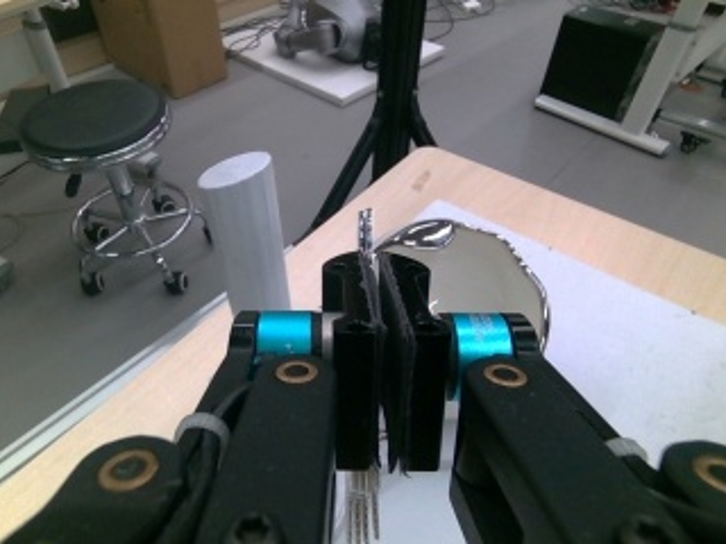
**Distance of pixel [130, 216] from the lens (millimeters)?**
Approximately 1249mm.

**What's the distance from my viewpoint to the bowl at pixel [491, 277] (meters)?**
Approximately 0.361m.

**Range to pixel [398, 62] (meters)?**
Approximately 1.209m.

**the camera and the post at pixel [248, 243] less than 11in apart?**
Yes.

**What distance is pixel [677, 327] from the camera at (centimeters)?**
Approximately 43.4cm.

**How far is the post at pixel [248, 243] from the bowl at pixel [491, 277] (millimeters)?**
Approximately 258mm.

